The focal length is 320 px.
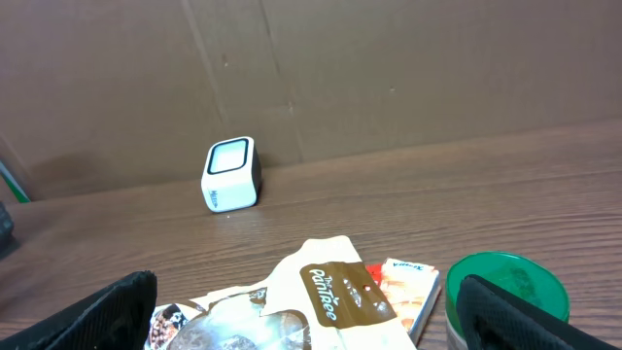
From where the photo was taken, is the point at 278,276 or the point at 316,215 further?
the point at 316,215

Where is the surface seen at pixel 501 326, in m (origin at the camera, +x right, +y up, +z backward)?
(0.046, -0.036, -0.074)

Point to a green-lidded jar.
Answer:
[505,287]

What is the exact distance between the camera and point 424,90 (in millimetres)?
541

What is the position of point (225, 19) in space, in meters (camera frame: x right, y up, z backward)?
(-0.145, 0.269, -0.550)

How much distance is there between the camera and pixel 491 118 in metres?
0.540

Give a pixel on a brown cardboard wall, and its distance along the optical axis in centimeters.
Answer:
[389, 68], 53.5 centimeters

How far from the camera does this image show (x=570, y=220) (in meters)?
0.332

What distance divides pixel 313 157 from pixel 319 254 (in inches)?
13.88

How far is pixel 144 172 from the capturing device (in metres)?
0.747

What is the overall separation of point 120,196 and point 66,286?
30.7 centimetres

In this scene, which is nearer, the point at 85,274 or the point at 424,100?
the point at 85,274

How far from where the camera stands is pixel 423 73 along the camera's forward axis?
0.529 metres

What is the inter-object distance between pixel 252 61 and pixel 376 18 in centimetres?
22.8

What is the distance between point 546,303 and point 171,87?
2.163ft

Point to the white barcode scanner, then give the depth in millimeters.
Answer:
(231, 175), 513 millimeters

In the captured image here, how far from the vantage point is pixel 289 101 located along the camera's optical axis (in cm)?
59.6

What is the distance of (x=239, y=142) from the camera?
0.568m

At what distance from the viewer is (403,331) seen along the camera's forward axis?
0.767 ft

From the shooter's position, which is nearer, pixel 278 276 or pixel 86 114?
pixel 278 276
